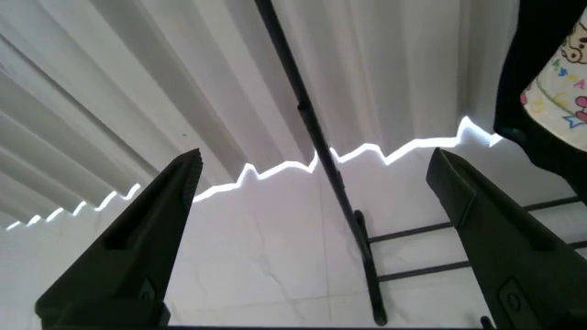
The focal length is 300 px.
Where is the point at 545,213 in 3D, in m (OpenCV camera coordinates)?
(0.822, 0.154, 0.958)

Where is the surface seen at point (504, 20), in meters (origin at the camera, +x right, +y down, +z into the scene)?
(0.624, -0.427, 0.865)

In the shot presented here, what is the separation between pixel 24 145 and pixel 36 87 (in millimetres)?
443

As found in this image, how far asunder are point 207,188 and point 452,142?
1.120 meters

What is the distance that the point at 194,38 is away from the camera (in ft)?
3.027

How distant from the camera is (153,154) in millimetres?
1354

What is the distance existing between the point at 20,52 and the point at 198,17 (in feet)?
2.094

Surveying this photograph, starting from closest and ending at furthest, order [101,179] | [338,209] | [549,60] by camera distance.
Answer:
[549,60], [338,209], [101,179]

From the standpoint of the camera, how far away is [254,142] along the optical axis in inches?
50.49

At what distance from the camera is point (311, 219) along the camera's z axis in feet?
3.997

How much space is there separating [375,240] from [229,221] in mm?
637

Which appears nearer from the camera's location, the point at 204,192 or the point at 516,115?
the point at 516,115

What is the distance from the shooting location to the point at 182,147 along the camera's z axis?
4.287ft

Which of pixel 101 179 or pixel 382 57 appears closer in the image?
pixel 382 57

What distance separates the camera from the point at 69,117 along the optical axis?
1226 mm

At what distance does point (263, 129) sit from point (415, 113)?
0.599m

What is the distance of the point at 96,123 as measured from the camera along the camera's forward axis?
4.096 feet

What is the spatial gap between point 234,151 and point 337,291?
719 millimetres

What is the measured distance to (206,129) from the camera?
1233 millimetres

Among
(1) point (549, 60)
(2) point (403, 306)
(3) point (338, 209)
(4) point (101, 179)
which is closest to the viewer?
(1) point (549, 60)

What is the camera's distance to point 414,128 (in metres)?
1.199

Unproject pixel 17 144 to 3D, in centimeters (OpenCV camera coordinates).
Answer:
(-127.4, -10.0, 136.4)

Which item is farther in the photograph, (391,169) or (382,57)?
(391,169)
